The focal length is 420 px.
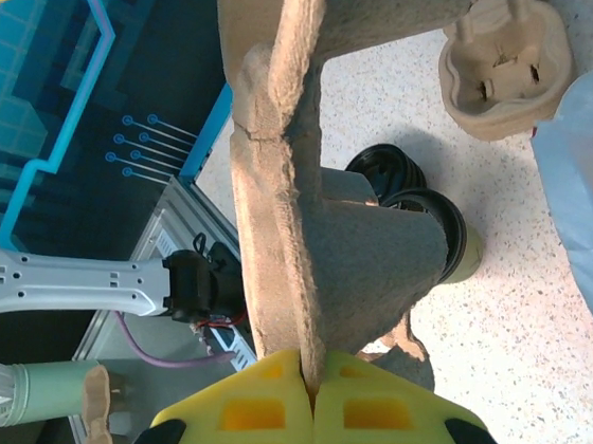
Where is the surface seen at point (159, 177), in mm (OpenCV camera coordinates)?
(-268, -88, 817)

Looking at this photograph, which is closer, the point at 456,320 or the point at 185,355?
the point at 456,320

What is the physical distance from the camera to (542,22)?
0.346m

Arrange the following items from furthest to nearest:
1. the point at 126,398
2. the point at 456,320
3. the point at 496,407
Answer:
the point at 126,398 > the point at 456,320 > the point at 496,407

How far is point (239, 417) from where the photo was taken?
71mm

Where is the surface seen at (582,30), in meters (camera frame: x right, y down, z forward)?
(0.280, -0.188, 0.392)

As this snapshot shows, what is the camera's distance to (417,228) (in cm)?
10.4

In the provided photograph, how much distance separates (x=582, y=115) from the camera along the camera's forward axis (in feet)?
0.550

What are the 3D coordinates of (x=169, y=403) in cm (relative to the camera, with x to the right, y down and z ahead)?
(-21.5, 30.8, 70.7)

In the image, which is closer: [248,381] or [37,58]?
[248,381]

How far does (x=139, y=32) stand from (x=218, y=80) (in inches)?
6.49

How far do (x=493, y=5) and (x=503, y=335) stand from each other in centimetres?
30.7

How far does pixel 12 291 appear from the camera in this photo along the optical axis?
40.2cm

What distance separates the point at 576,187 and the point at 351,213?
120 mm

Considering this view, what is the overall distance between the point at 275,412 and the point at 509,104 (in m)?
0.358

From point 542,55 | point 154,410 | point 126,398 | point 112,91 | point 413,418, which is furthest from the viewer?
point 126,398

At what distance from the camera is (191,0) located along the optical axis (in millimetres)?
675

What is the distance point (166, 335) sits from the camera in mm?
758

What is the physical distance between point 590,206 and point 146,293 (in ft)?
1.478

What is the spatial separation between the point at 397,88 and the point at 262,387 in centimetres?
50.7

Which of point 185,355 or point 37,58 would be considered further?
point 185,355

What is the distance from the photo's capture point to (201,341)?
0.666 m

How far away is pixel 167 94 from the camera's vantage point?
0.738 meters
